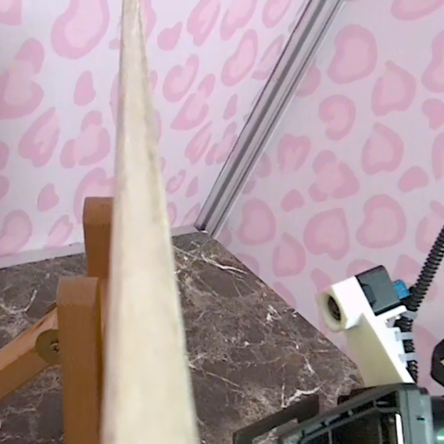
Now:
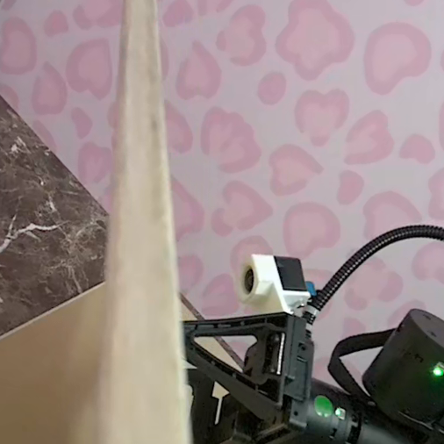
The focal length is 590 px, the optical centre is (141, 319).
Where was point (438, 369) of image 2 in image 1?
moved
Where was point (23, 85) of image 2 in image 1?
[263, 253]
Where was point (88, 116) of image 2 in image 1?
[326, 274]
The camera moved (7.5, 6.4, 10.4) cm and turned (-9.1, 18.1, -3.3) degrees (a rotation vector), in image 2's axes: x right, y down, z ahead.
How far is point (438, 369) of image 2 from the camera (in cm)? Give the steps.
Match in image 1: it moved, so can't triangulate
Depth by eye ≈ 39.7 cm
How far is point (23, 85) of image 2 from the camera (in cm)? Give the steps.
Match in image 1: (263, 253)
Lens distortion: small, but non-square pixels can throw off triangulation
Depth by eye ≈ 85.5 cm
